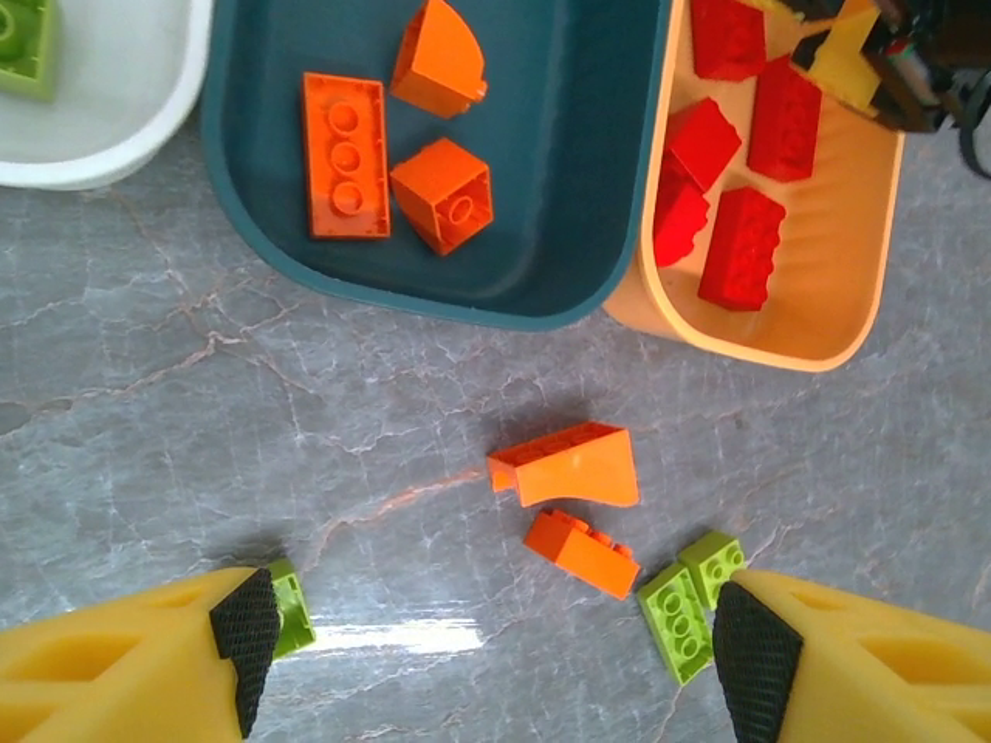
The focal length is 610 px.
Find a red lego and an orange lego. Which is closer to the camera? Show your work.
Red lego: at (745, 240), depth ≈ 33.5 cm
Orange lego: at (342, 107), depth ≈ 24.6 cm
Comparison: 24.6 < 33.5
Closer: orange lego
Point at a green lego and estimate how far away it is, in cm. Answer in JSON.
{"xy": [669, 599], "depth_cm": 34.0}
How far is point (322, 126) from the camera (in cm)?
24.3
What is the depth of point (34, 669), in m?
0.065
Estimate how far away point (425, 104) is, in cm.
26.6
